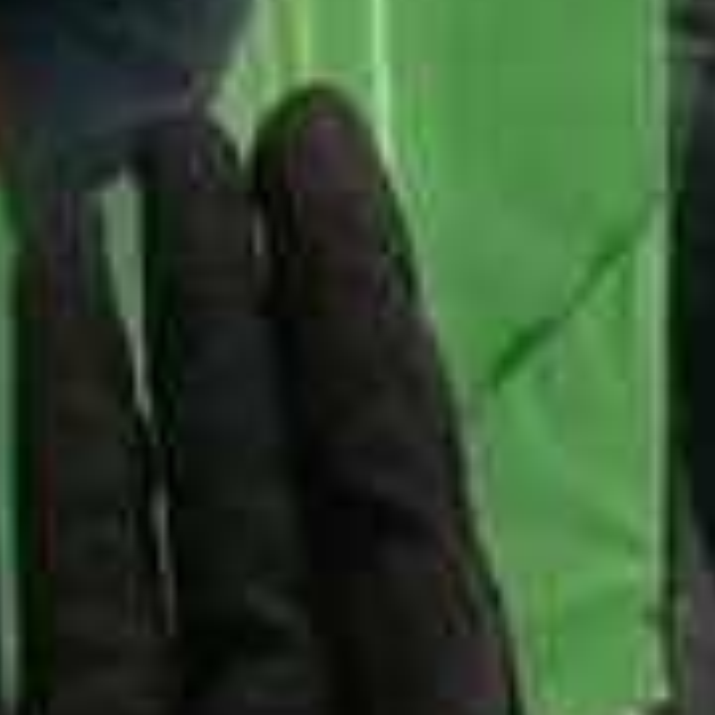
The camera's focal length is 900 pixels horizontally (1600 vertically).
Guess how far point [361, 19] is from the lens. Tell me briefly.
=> Approximately 1.40 m.
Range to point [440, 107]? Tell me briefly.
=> Around 1.42 m.
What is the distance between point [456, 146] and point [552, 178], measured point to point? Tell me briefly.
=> My estimate is 0.15 m.
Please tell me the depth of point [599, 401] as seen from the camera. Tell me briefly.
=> That's 1.50 m.
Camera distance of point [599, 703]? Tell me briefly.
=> Estimated at 1.53 m.
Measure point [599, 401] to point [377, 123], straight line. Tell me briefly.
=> Best guess: 0.43 m.
